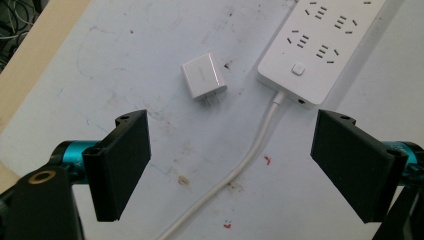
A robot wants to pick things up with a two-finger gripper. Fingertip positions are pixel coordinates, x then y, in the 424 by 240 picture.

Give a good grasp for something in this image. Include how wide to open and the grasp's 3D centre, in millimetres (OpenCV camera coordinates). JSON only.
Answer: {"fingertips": [[181, 90], [228, 70]], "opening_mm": 67, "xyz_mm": [-10, -53, 290]}

